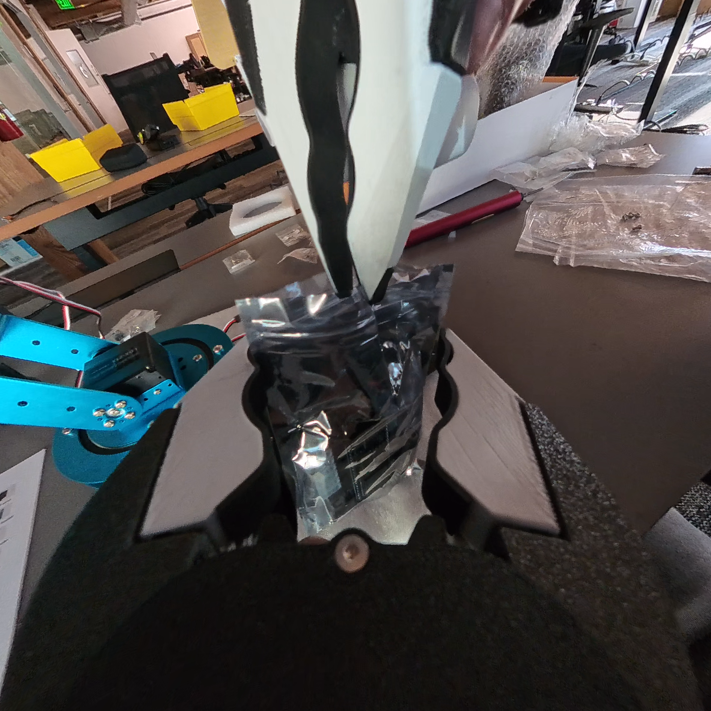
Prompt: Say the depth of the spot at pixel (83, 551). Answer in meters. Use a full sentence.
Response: The distance from the camera to the spot at pixel (83, 551) is 0.055 meters.

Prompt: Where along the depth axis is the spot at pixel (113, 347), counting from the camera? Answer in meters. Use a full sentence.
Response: The camera is separated from the spot at pixel (113, 347) by 0.198 meters.

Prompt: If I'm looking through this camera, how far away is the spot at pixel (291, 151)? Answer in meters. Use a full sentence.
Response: In this image, the depth of the spot at pixel (291, 151) is roughly 0.099 meters.

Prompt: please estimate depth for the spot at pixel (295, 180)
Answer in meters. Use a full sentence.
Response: From the viewpoint of this photo, the spot at pixel (295, 180) is 0.102 meters away.

